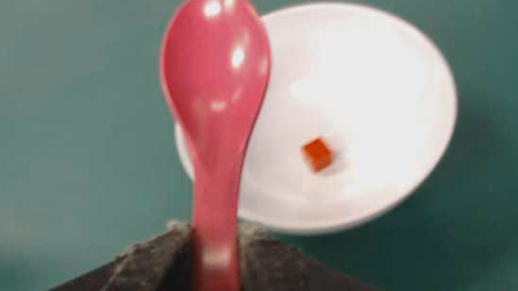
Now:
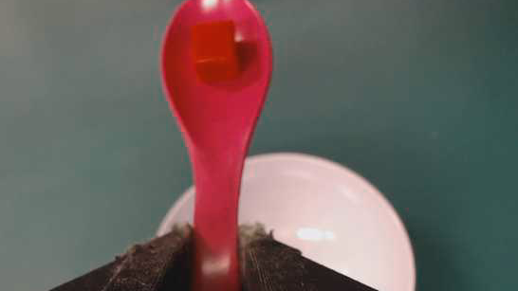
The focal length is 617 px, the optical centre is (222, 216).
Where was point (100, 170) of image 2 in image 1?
[125, 55]
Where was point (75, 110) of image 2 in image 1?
[102, 4]
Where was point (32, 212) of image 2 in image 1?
[56, 95]
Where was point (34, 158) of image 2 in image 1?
[60, 48]
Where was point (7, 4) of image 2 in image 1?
out of view
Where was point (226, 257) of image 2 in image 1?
moved
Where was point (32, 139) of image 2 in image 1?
[59, 32]
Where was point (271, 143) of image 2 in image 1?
hidden
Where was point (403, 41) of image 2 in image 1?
out of view
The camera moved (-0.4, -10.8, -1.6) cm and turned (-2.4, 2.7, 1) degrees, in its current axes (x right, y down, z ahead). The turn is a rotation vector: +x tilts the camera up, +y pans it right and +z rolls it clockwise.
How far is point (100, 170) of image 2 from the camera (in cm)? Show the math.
Same point in image 1: (125, 55)
Lens distortion: small
Without the rotation = (125, 55) rotated by (2.4, -2.7, -1) degrees = (91, 28)
Disparity in y = 28 - 170 = -142 px
Pixels from centre = 28 - 216 = -188 px
Depth = (focal length * move down - pixels from centre * move ahead) / disparity = (617 * (-10.8) - (-188) * (-1.6)) / (-142) = (-6663.6 - 300.8) / (-142) = -6964.4 / (-142) = 49.0 cm
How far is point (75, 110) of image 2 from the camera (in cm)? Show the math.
Same point in image 1: (102, 4)
Lens distortion: small
Without the rotation = (102, 4) rotated by (2.4, -2.7, -1) degrees = (65, -25)
Disparity in y = -25 - 110 = -135 px
Pixels from centre = -25 - 216 = -241 px
Depth = (focal length * move down - pixels from centre * move ahead) / disparity = (617 * (-10.8) - (-241) * (-1.6)) / (-135) = (-6663.6 - 385.6) / (-135) = -7049.2 / (-135) = 52.2 cm
